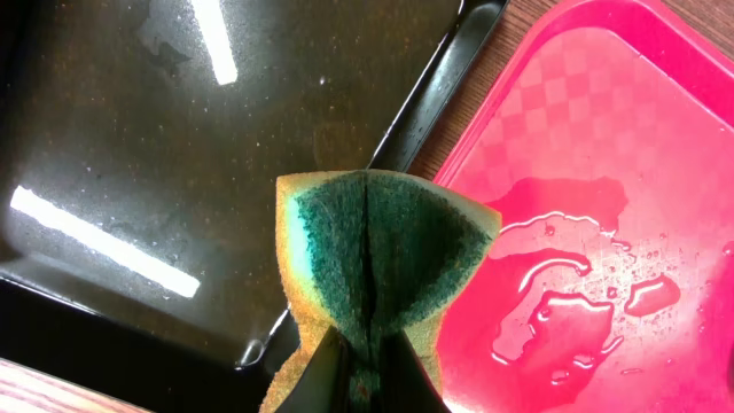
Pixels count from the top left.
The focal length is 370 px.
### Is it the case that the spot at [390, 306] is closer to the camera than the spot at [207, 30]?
Yes.

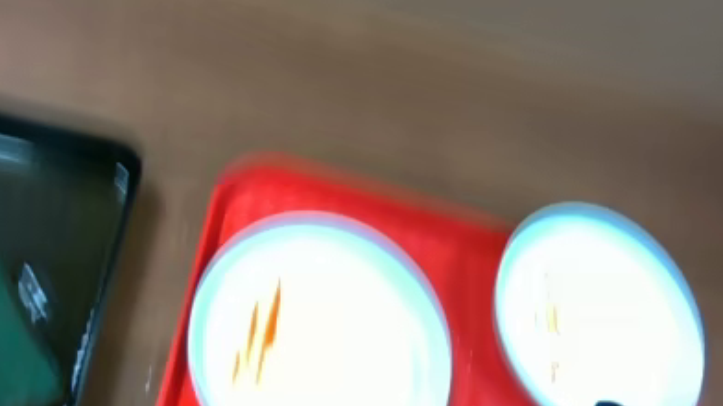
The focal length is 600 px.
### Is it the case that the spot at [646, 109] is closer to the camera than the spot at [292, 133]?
No.

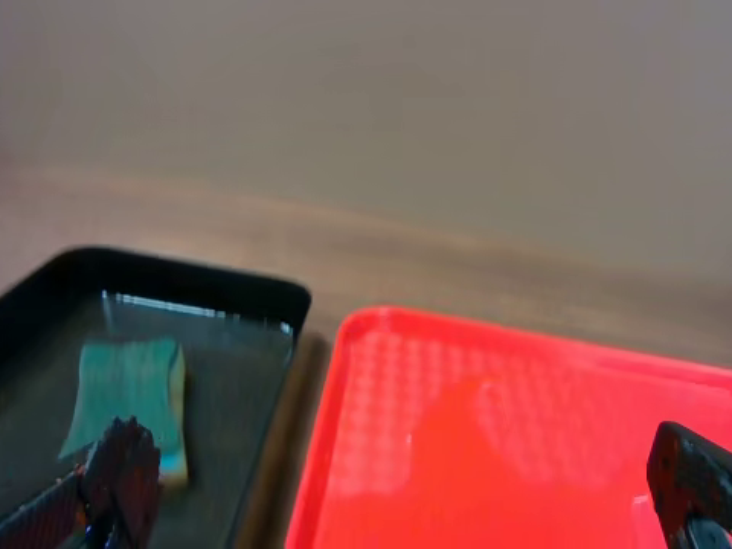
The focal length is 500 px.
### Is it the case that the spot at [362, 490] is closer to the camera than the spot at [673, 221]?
Yes.

